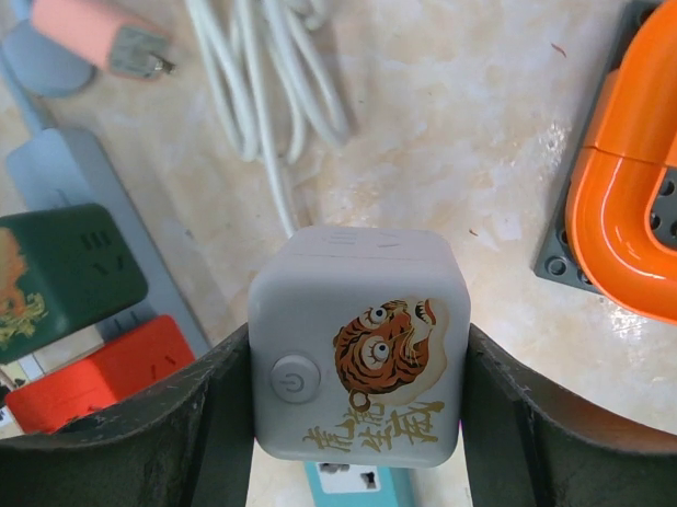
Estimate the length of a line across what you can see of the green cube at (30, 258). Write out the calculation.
True size ≈ 5.5 cm
Opposite edges: (9, 216), (68, 334)
Size in the image = √((68 - 9)² + (334 - 216)²) = 132 px
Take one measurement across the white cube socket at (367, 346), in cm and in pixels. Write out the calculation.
True size ≈ 5.3 cm
Opposite edges: (250, 341), (464, 351)
Size in the image = √((464 - 250)² + (351 - 341)²) = 214 px
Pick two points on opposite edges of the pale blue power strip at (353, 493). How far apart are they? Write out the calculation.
True size ≈ 5.7 cm
Opposite edges: (312, 493), (413, 493)
Size in the image = 413 - 312 = 101 px
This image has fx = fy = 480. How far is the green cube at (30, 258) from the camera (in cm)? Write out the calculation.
Depth = focal length × true size / size in the image = 480 × 5.5 / 132 = 20.0 cm
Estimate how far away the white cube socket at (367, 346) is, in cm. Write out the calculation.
Depth = focal length × true size / size in the image = 480 × 5.3 / 214 = 11.9 cm
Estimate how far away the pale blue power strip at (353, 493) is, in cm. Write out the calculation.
Depth = focal length × true size / size in the image = 480 × 5.7 / 101 = 27.1 cm
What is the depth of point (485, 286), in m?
0.25
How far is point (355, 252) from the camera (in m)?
0.13
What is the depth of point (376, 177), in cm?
24.7
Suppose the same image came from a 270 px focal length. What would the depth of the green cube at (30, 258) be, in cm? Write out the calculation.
Depth = focal length × true size / size in the image = 270 × 5.5 / 132 = 11.2 cm
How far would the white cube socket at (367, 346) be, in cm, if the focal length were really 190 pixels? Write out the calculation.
Depth = focal length × true size / size in the image = 190 × 5.3 / 214 = 4.7 cm
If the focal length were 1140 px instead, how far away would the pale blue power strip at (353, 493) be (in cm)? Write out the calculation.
Depth = focal length × true size / size in the image = 1140 × 5.7 / 101 = 64.3 cm
